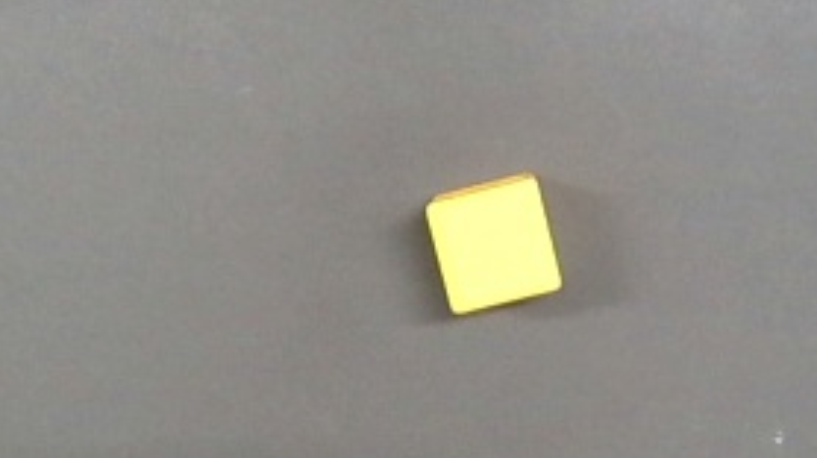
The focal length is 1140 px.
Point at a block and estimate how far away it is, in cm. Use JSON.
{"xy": [492, 245], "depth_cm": 49.7}
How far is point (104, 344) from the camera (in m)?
0.569
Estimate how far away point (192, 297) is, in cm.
56.2
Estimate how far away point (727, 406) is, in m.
0.558
